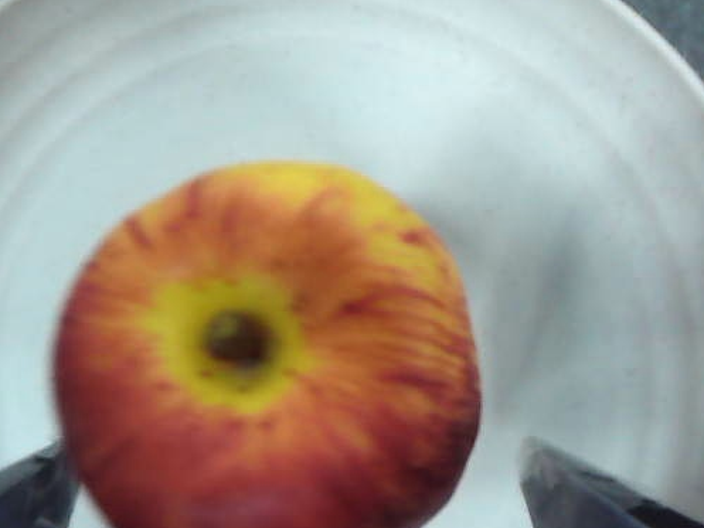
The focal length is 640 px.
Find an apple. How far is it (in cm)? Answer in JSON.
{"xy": [267, 372], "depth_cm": 9.8}
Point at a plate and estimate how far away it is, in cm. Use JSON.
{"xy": [571, 160], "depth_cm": 15.9}
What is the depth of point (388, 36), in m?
0.162
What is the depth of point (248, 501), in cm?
9.3
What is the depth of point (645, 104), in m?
0.155
